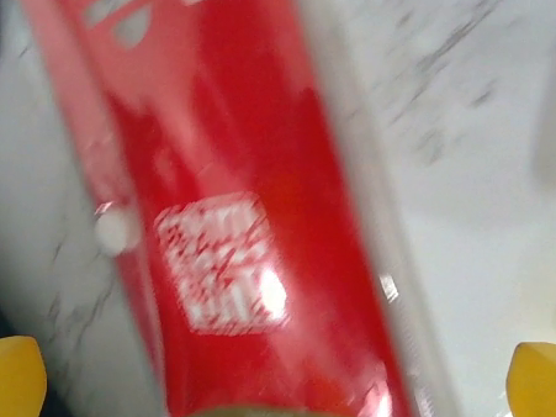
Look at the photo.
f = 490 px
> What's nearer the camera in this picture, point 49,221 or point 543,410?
Point 543,410
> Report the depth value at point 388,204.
About 11.3 centimetres
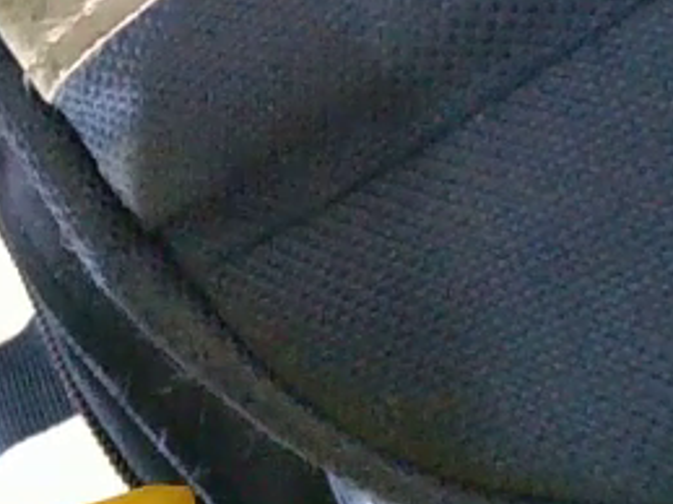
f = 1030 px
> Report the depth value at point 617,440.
About 7.6 centimetres
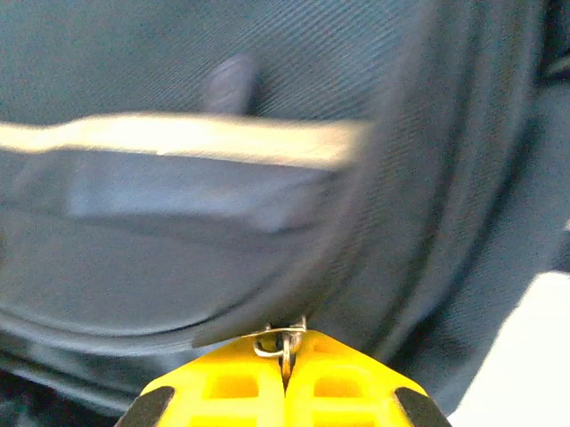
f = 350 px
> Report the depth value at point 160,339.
About 8.6 centimetres
